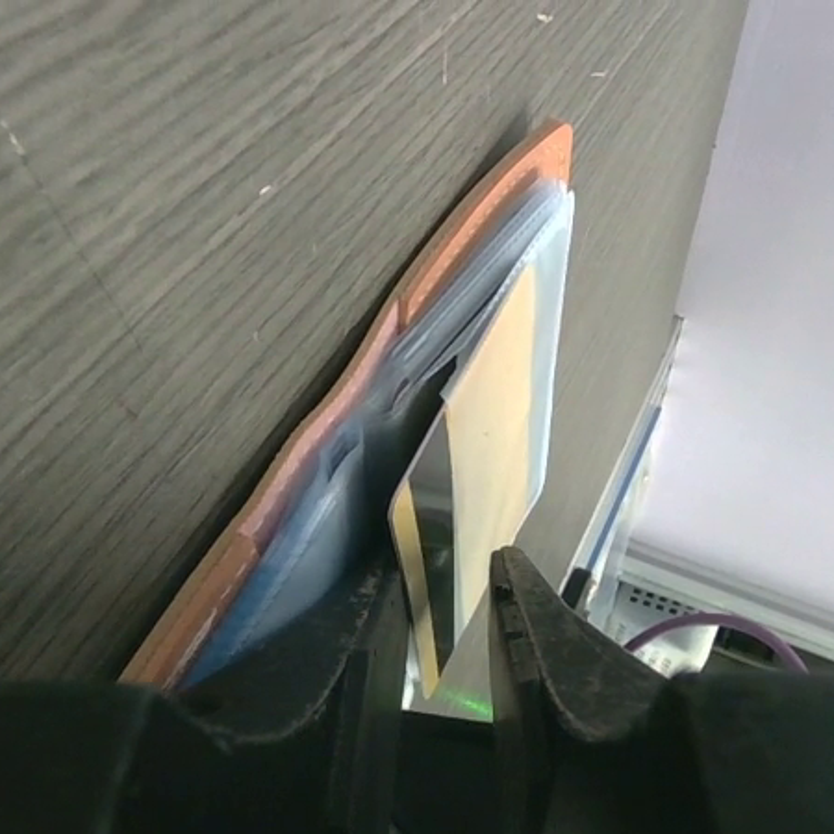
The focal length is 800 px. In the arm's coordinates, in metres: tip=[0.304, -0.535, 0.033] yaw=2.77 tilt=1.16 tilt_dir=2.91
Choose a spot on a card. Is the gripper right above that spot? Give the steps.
Card: at (484, 447)
Where the gripper would land: (440, 545)
Gap right in the picture ≈ 0.017 m
Gap up in the picture ≈ 0.011 m
Picture right, in the arm's axes = (cos(yaw), sin(yaw)) = (cos(2.77), sin(2.77)) = (-0.932, 0.363)
Picture up, in the arm's axes = (-sin(yaw), cos(yaw)) = (-0.363, -0.932)
Move = gap right × picture right + gap up × picture up = 0.017 × (-0.932, 0.363) + 0.011 × (-0.363, -0.932) = (-0.020, -0.004) m
Target = tip + move = (0.304, -0.535) + (-0.020, -0.004) = (0.284, -0.539) m
Distance to move = √((-0.020)² + (-0.004)²) = 0.02040 m
Lined up (within 0.02 m)? 0.02040 ≥ 0.02, so no
